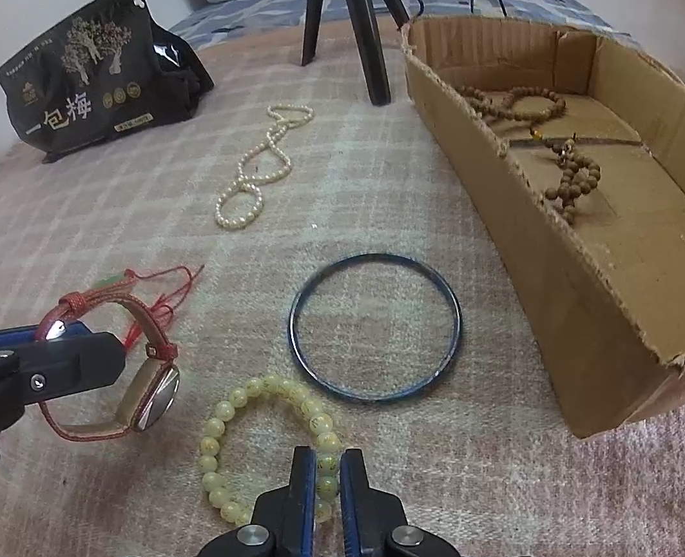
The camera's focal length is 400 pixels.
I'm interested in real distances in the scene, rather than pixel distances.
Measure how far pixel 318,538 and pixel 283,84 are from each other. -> 34.5 cm
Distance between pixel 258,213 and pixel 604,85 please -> 28.0 cm
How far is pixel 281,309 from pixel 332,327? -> 2.6 cm
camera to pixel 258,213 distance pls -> 21.5 cm
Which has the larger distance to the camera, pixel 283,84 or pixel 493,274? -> pixel 283,84
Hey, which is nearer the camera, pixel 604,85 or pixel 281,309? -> pixel 281,309
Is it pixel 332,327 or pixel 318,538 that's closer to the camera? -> pixel 318,538
